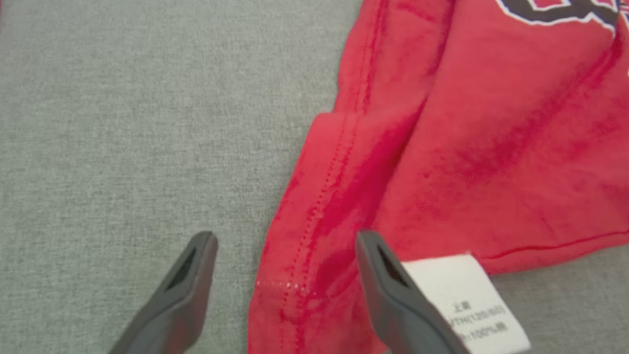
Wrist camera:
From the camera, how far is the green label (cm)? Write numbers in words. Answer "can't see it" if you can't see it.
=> can't see it
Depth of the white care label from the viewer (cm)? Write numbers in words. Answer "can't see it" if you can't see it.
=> Eleven centimetres.
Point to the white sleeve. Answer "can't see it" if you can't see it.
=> can't see it
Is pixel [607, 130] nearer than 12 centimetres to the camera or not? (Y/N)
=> N.
